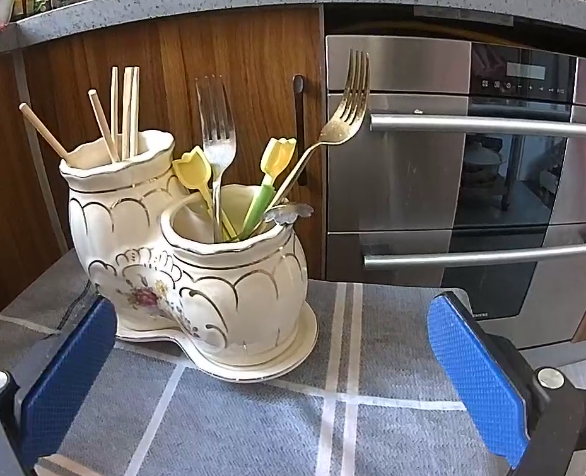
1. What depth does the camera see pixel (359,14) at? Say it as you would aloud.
forty-five centimetres
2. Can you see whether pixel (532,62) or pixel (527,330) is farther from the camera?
pixel (527,330)
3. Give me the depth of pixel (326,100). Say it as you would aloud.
forty-nine centimetres
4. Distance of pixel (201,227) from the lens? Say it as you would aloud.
twenty-five centimetres
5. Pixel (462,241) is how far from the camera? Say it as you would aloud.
fifty-nine centimetres
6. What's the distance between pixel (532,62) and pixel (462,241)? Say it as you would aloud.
thirty centimetres
